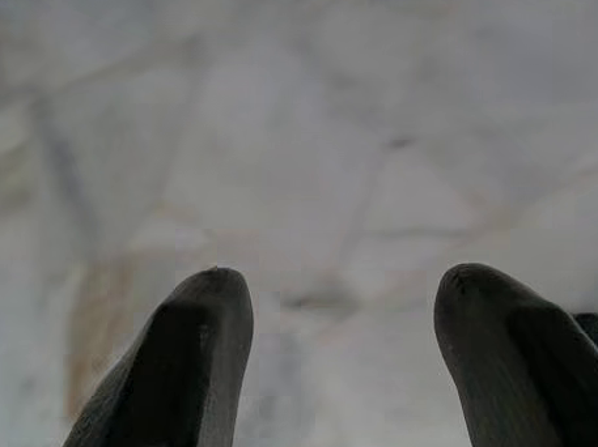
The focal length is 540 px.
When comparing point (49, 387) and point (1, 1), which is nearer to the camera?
point (49, 387)

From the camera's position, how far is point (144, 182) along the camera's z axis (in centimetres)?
89.1

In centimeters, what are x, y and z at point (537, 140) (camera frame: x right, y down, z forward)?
(35.8, -12.4, 80.1)

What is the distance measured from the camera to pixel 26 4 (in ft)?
3.397

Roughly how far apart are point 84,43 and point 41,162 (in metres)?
0.228

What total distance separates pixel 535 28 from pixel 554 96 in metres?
0.116

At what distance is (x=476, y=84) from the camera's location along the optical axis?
824 millimetres

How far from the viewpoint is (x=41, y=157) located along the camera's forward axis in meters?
0.969

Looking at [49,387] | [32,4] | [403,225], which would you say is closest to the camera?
[403,225]

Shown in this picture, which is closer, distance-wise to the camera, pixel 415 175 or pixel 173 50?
pixel 415 175

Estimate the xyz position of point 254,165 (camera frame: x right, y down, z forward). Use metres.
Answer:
(-0.071, -0.091, 0.847)

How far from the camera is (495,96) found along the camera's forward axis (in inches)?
32.30

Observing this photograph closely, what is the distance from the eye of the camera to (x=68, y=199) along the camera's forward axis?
0.935 m

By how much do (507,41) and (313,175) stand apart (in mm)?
371

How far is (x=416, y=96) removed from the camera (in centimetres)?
82.2

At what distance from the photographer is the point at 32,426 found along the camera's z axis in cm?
89.0

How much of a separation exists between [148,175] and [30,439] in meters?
0.494

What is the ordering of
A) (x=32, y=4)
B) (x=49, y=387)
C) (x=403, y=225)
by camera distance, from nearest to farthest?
(x=403, y=225), (x=49, y=387), (x=32, y=4)

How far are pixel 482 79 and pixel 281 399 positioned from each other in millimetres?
571

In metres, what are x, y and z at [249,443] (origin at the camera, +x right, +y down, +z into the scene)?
(-0.073, 0.320, 0.753)

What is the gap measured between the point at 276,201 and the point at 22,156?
1.663ft

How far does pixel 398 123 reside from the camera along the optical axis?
817 mm
